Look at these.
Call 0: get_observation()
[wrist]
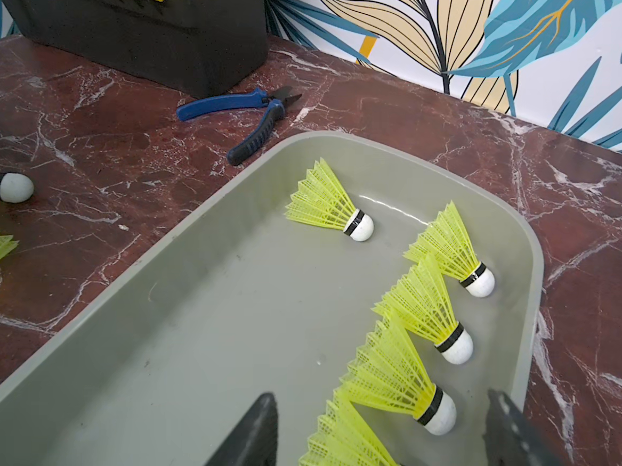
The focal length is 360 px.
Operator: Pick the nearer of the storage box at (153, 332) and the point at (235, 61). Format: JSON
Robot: {"value": "storage box at (153, 332)"}
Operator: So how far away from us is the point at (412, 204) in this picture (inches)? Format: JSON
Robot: {"value_in": 14.0}
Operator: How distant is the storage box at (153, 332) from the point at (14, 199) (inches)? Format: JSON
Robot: {"value_in": 8.3}
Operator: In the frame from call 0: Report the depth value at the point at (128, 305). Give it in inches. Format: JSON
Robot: {"value_in": 10.8}
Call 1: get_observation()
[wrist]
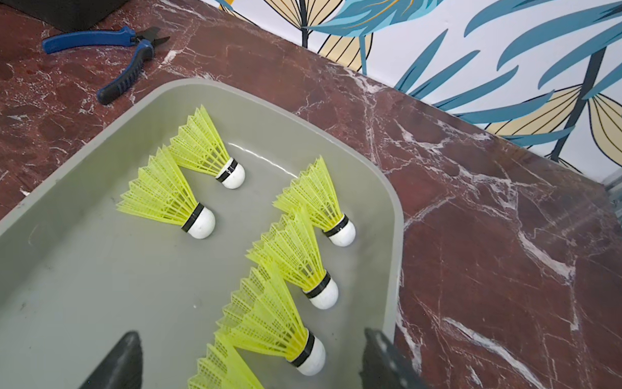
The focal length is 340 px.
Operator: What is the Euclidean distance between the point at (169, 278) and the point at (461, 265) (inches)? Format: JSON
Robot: {"value_in": 11.9}
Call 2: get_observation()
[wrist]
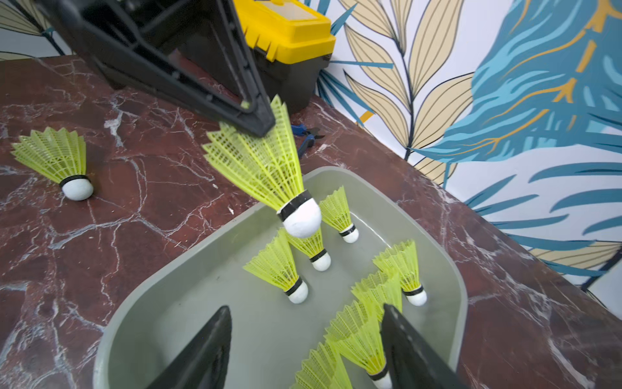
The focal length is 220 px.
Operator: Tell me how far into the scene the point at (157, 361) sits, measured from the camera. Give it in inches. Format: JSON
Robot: {"value_in": 8.0}
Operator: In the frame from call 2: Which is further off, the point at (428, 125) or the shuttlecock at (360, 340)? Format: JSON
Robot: {"value": "point at (428, 125)"}
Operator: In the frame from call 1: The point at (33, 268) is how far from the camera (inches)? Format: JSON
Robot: {"value_in": 8.9}
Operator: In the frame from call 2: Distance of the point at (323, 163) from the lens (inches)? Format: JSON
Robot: {"value_in": 17.8}
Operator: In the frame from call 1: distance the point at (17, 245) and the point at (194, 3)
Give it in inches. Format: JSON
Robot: {"value_in": 17.8}
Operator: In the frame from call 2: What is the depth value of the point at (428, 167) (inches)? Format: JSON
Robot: {"value_in": 21.7}
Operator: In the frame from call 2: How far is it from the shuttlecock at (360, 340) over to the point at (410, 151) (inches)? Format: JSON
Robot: {"value_in": 18.5}
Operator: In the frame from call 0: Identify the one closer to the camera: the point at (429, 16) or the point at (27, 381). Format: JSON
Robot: {"value": "point at (27, 381)"}
